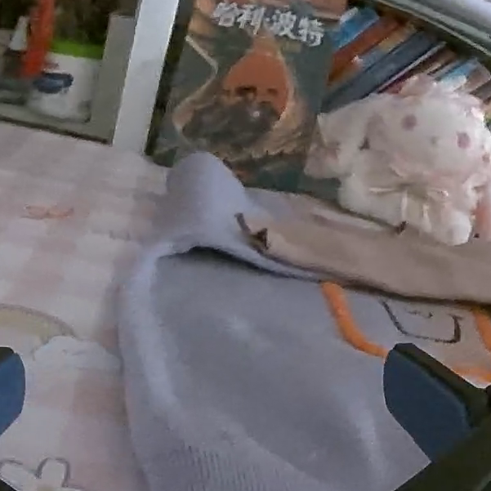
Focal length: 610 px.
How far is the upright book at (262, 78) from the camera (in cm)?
68.0
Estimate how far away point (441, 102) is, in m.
0.629
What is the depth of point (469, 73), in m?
0.775
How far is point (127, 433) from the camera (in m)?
0.241
